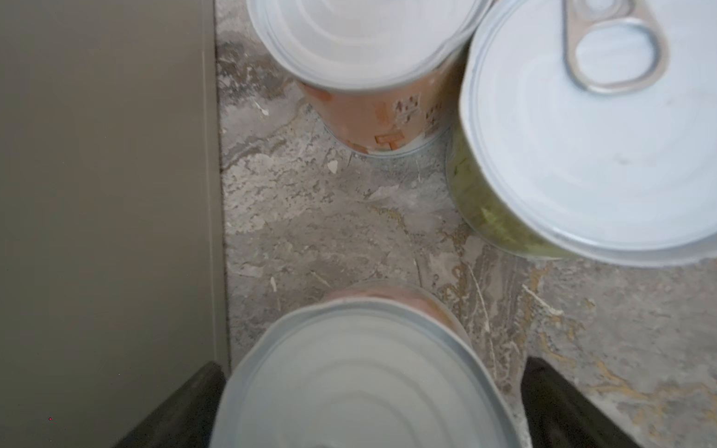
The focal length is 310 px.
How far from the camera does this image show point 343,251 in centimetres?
14.2

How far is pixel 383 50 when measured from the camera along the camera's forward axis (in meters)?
0.084

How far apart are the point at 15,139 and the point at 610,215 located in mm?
145

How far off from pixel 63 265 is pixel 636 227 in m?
0.143

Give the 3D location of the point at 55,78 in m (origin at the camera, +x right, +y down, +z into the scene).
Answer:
(-0.087, -0.040, 0.089)

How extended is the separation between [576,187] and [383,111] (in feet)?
0.186

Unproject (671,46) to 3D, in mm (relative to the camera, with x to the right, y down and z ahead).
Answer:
(74, -40, 68)

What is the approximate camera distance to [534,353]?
0.123m

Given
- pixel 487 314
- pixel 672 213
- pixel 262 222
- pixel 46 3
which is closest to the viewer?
pixel 672 213

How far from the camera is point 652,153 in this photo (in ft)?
0.222

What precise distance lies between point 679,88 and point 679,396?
107 millimetres

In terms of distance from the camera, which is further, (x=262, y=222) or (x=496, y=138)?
(x=262, y=222)

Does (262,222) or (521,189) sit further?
(262,222)

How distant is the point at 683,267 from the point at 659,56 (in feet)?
0.288

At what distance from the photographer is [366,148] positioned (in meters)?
0.133

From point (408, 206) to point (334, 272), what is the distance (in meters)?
0.043

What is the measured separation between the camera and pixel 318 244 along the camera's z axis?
0.476 ft

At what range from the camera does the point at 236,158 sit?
15.8 centimetres

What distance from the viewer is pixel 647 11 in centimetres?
6.9

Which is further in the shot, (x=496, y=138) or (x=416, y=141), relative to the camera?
(x=416, y=141)

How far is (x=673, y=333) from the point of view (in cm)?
11.4

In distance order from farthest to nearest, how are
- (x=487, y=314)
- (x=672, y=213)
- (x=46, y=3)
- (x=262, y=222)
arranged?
(x=262, y=222) → (x=487, y=314) → (x=46, y=3) → (x=672, y=213)

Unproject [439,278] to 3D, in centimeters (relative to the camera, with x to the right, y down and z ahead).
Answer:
(3.5, 2.1, 13.3)
